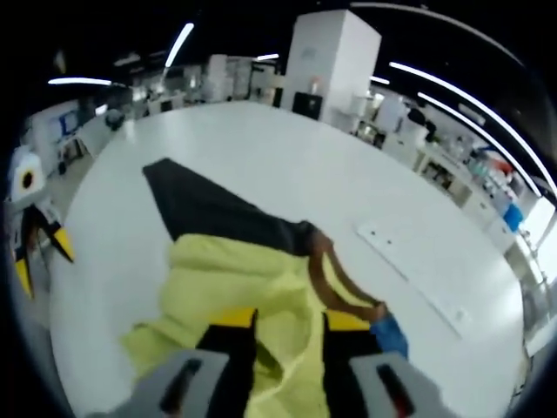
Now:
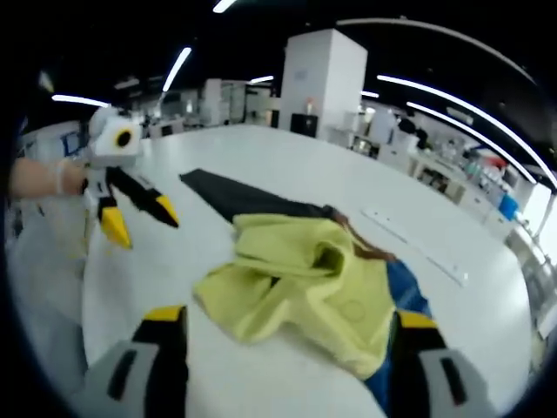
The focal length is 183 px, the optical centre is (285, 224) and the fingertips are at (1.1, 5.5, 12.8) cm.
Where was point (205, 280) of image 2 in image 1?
[134, 331]
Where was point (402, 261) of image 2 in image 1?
[394, 317]
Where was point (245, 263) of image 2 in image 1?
[166, 329]
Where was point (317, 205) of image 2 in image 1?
[290, 221]
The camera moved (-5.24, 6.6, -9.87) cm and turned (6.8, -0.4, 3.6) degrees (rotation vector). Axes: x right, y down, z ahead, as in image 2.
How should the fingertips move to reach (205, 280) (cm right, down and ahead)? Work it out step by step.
In image 1: (134, 331)
Lens distortion: too large to triangulate
Estimated depth ≈ 20.3 cm
Right of the camera ≈ -10.0 cm
Down from the camera ≈ 6.9 cm
Offset = (right, down, depth) - fingertips = (-10.0, 6.9, 20.3) - (1.1, 5.5, 12.8) = (-11.1, 1.4, 7.5) cm
Between the fingers? no
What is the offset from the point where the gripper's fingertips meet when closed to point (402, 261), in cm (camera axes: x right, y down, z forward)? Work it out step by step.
In image 1: (394, 317)
Lens distortion: too large to triangulate
Estimated depth ≈ 25.8 cm
Right of the camera ≈ 19.6 cm
Down from the camera ≈ 6.2 cm
Offset = (right, down, depth) - fingertips = (19.6, 6.2, 25.8) - (1.1, 5.5, 12.8) = (18.5, 0.7, 13.0) cm
Between the fingers? no
